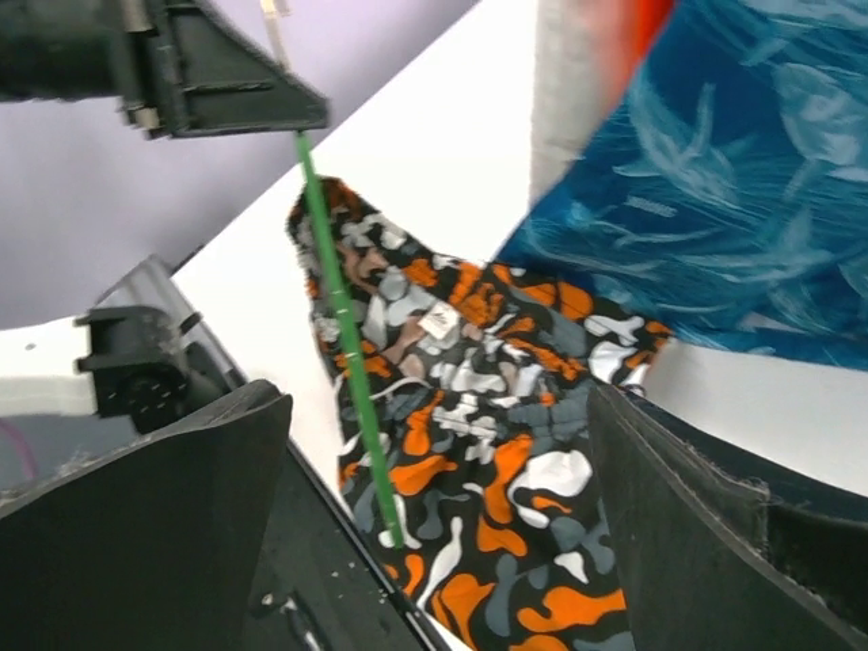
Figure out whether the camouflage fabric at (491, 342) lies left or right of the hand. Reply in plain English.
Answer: The side of the gripper that the camouflage fabric at (491, 342) is on is the right.
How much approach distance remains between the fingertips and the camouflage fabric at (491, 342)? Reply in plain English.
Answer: The forward distance from the fingertips along the gripper's pointing direction to the camouflage fabric at (491, 342) is 17.9 cm.
